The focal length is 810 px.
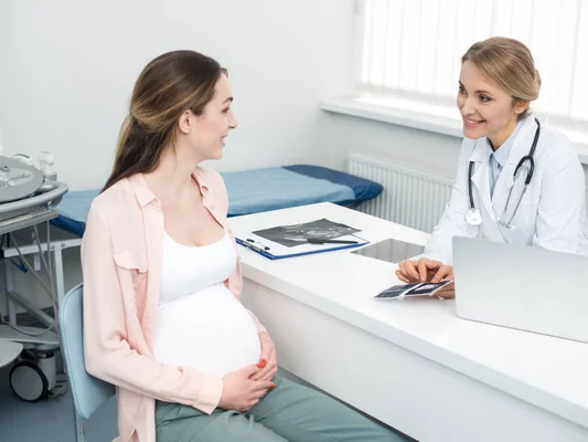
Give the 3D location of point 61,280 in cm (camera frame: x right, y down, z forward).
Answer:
(-80, 20, 279)

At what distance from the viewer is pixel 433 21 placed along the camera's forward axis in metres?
3.63

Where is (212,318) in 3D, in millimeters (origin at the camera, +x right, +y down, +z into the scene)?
(-168, 201, 1666)

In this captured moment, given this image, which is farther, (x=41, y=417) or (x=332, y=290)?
(x=41, y=417)

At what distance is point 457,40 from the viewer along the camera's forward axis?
353cm

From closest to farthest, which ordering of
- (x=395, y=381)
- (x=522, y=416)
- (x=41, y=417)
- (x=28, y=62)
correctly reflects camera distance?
1. (x=522, y=416)
2. (x=395, y=381)
3. (x=41, y=417)
4. (x=28, y=62)

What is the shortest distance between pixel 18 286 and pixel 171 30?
1.26m

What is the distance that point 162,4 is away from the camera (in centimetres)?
343

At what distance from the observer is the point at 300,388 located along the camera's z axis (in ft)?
5.57

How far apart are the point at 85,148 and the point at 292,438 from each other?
2.09 m

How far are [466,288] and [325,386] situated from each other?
1.37ft

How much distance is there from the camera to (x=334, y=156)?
13.6 feet

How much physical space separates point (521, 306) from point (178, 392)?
0.66m

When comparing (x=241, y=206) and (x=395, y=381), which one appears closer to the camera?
(x=395, y=381)

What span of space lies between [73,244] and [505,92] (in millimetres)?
1630

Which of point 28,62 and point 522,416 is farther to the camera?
point 28,62

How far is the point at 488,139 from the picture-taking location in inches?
83.2

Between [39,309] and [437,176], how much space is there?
1733 millimetres

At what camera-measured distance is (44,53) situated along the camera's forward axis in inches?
125

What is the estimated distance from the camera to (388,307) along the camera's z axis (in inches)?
65.9

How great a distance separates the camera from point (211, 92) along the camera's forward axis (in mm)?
1727

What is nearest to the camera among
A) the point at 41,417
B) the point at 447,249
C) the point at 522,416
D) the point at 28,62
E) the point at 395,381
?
the point at 522,416

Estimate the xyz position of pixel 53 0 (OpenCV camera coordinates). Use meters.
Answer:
(-0.94, -0.86, 3.15)
